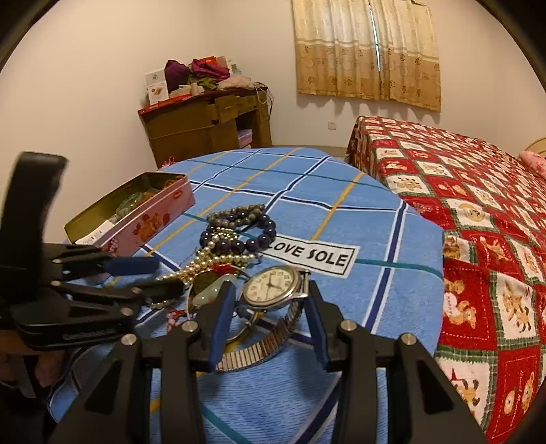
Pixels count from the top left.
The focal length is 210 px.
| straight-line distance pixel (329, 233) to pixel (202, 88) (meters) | 1.514 |
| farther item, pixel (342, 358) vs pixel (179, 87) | pixel (179, 87) |
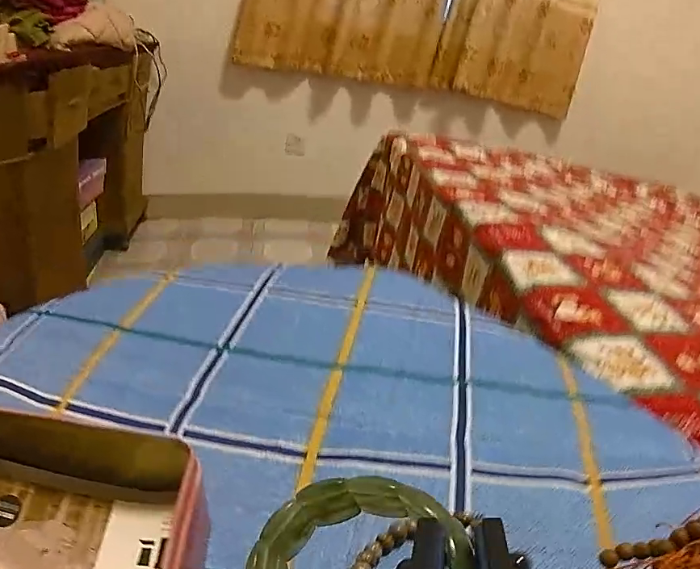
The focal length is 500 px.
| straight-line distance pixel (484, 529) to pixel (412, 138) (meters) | 1.210 |
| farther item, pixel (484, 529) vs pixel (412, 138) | pixel (412, 138) |
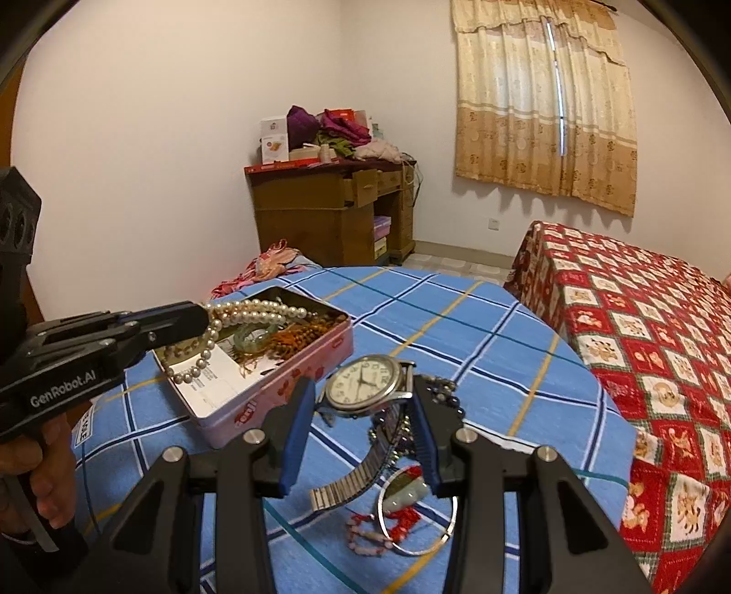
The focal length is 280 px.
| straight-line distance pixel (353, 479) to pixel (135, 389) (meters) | 0.289 |
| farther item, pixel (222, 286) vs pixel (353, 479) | pixel (222, 286) |
